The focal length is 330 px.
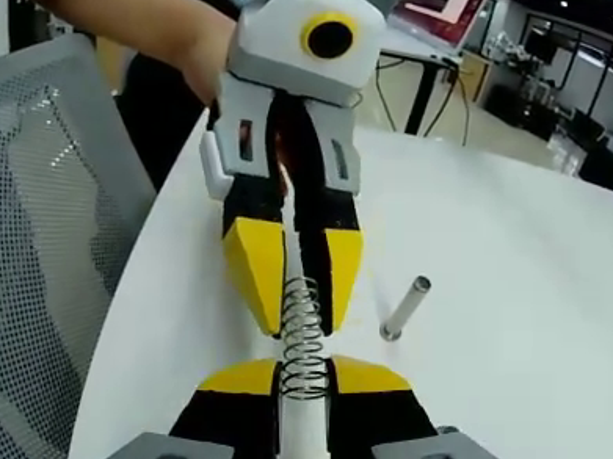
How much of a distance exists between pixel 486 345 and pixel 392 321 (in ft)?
0.307

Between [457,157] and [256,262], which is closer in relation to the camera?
[256,262]

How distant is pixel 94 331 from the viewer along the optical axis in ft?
0.664

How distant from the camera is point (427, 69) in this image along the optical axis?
702 mm

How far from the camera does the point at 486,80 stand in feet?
12.620

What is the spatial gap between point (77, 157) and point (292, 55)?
185 mm

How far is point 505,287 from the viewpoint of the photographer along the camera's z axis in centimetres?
29.0

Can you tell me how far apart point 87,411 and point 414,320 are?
9.33 inches

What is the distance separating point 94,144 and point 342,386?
0.260 metres

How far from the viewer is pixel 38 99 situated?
165 mm

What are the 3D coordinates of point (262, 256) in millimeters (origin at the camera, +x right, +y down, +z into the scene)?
(-17, 11, 131)

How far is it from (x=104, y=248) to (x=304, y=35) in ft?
0.717

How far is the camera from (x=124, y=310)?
0.660ft

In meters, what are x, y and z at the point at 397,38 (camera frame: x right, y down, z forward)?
(0.179, -0.364, 0.545)

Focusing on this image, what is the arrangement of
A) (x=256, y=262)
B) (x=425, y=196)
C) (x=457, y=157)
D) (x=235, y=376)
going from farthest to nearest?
1. (x=457, y=157)
2. (x=425, y=196)
3. (x=256, y=262)
4. (x=235, y=376)

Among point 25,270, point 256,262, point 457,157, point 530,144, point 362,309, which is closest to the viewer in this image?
point 256,262

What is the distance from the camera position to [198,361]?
0.613ft

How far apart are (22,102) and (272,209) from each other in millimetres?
193

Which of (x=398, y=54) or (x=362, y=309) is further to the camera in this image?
(x=398, y=54)

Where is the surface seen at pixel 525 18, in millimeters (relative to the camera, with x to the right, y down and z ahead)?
(3692, -3424, 3745)

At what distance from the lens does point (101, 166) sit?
0.238 metres

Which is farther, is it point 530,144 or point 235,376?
point 530,144

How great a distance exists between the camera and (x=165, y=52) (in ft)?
0.730
